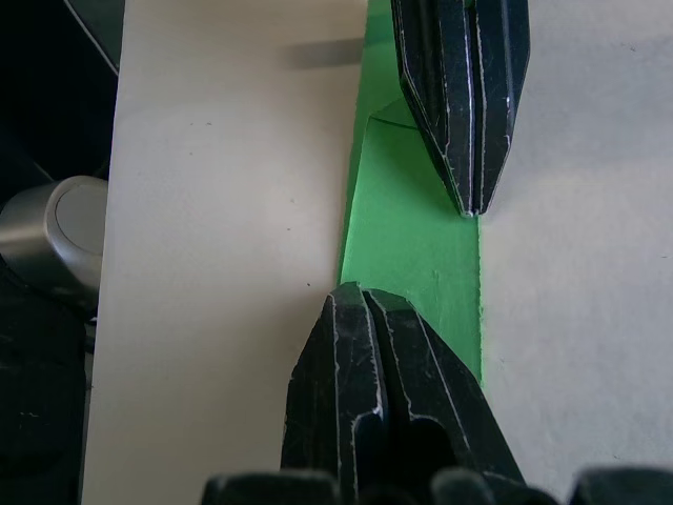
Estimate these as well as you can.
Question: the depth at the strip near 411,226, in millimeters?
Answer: about 110 millimeters

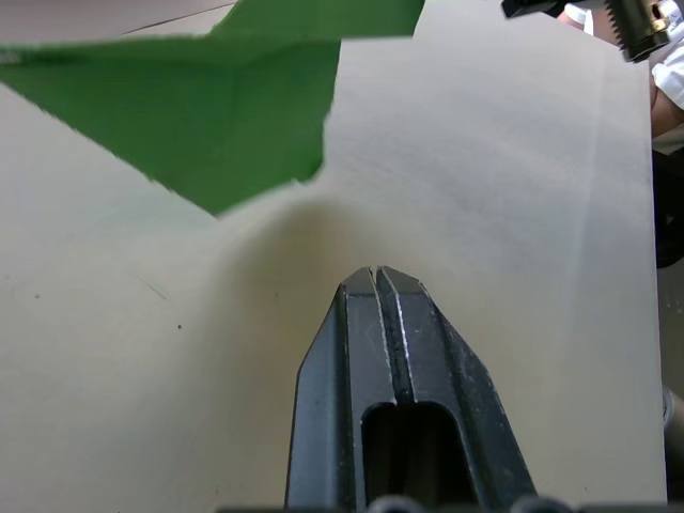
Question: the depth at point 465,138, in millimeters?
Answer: about 316 millimeters

